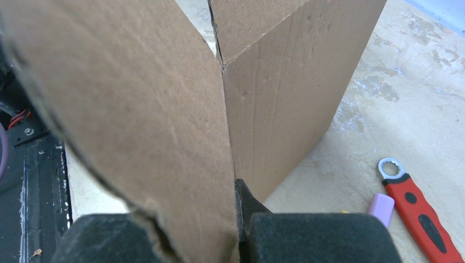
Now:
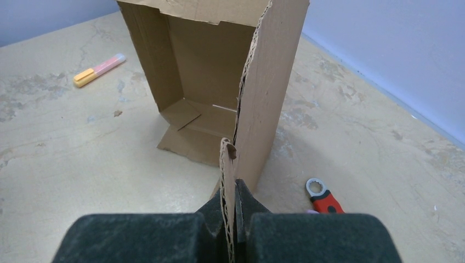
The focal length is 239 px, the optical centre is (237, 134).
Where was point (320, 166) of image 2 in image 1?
[398, 145]
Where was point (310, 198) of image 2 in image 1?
[382, 181]
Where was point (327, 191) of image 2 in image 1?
[405, 175]
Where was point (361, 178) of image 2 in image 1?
[454, 165]
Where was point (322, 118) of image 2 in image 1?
[405, 89]
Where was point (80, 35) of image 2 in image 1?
out of view
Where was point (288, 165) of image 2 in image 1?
[356, 141]
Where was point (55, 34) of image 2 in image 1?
out of view
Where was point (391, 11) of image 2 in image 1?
out of view
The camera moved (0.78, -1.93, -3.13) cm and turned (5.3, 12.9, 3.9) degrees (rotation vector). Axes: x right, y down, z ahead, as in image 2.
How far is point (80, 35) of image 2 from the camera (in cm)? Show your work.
In image 1: out of view, so can't triangulate
Depth by eye ≈ 59.2 cm
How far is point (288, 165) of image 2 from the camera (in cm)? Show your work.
In image 1: (356, 141)
Lens distortion: small
Without the rotation = (356, 141) rotated by (-5.3, -12.9, -3.9) degrees = (296, 156)
Shift in y = 156 − 165 = -9 px, too small to triangulate
Depth by eye ≈ 40.2 cm
